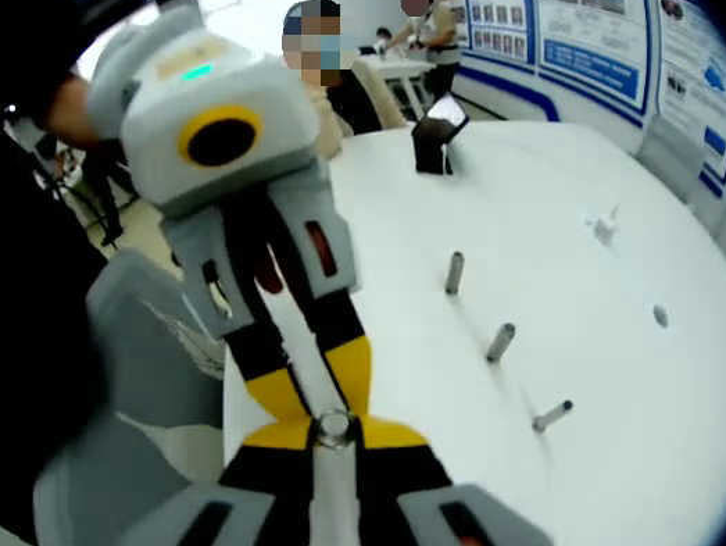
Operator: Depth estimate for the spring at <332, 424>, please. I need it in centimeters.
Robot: 11.0 centimeters.
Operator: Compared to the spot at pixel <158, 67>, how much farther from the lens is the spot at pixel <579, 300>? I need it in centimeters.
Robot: 24.1 centimeters.
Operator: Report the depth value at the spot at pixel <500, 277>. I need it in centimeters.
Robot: 34.1 centimeters.
